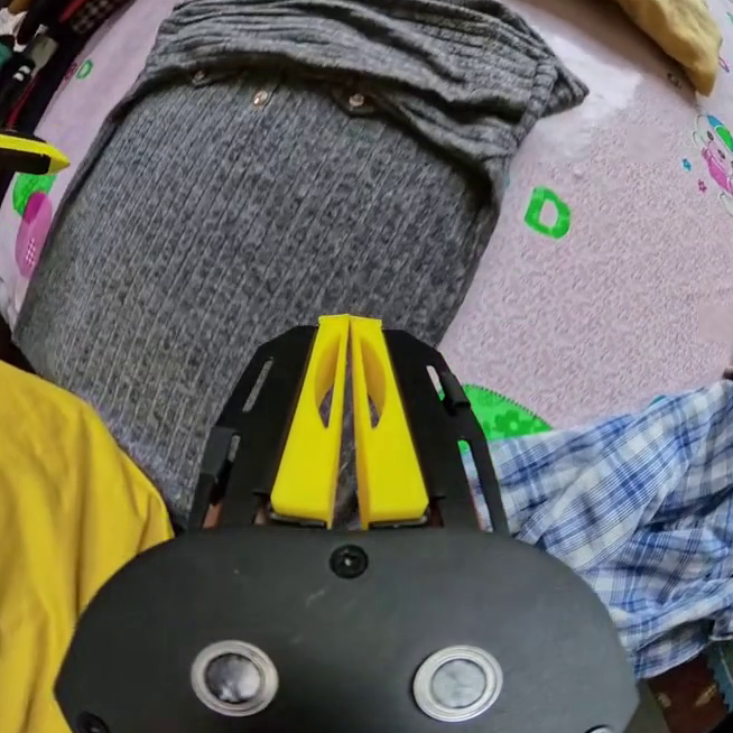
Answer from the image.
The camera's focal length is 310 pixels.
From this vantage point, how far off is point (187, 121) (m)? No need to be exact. 0.25
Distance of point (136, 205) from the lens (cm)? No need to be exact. 27
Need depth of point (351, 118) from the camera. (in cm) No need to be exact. 24
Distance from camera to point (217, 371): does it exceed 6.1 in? yes
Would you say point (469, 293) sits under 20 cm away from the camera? no
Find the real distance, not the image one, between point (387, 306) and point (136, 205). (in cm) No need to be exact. 31
